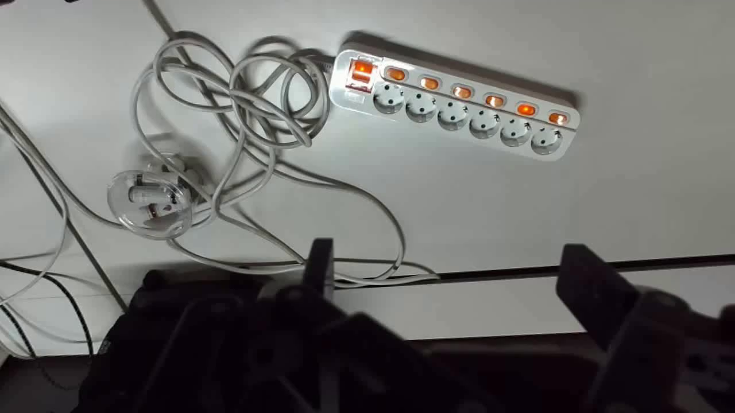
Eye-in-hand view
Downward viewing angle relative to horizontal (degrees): 56 degrees
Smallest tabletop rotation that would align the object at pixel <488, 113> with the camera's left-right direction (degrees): 14 degrees
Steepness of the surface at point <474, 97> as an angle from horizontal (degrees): 3 degrees
